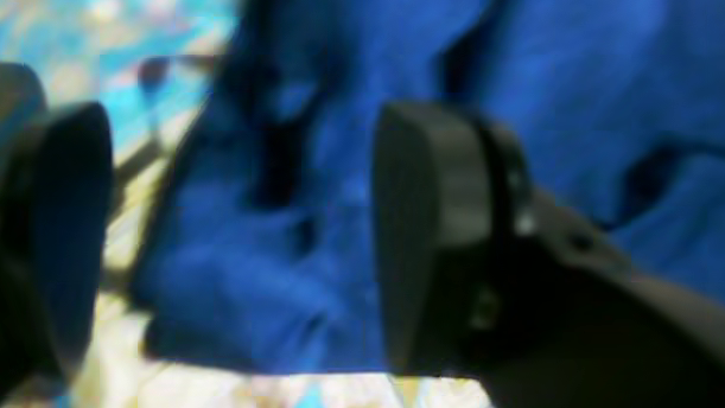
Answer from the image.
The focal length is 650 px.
Between pixel (121, 145) and pixel (482, 289), the greater distance from the camera belongs to pixel (121, 145).
Between pixel (618, 115) and pixel (121, 145), the distance is 5.8 inches.
In this image, the depth of pixel (618, 115) is roughly 8.2 inches.
The real-world distance between pixel (362, 76) and pixel (437, 230) is approximately 4.0 inches.
In terms of distance to the camera, between pixel (362, 76) and pixel (604, 354) the larger belongs to pixel (362, 76).
Between pixel (482, 289) and pixel (604, 354), the distance is 0.7 inches.
With pixel (437, 230) set to zero depth, pixel (118, 171) sits at 3.4 inches.
